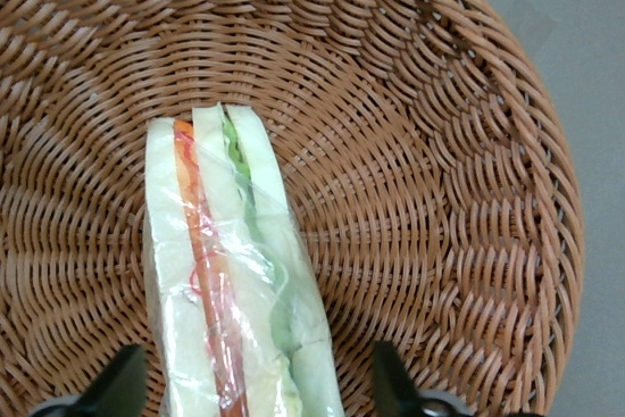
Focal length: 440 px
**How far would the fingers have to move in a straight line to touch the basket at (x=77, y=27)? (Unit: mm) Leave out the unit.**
152

